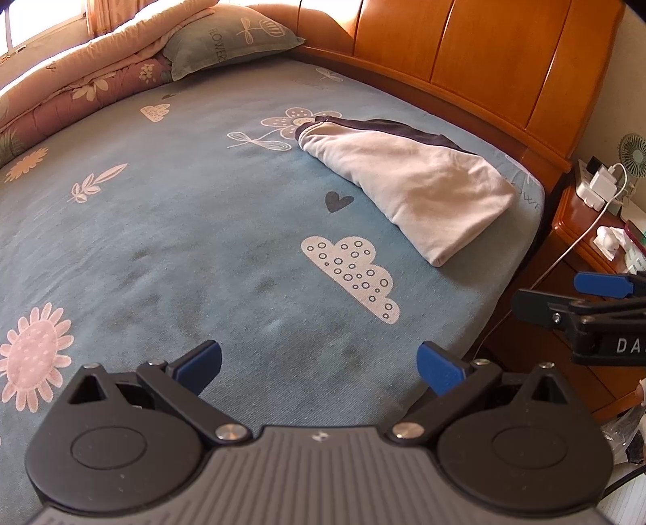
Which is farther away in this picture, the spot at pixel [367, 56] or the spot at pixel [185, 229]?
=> The spot at pixel [367, 56].
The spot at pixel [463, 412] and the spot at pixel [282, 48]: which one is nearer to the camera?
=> It's the spot at pixel [463, 412].
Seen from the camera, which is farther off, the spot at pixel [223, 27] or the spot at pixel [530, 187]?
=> The spot at pixel [223, 27] lies farther out.
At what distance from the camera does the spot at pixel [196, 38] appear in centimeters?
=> Close to 61.6 cm.
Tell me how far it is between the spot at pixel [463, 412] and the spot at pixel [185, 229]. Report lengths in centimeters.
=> Roughly 35.1 cm.
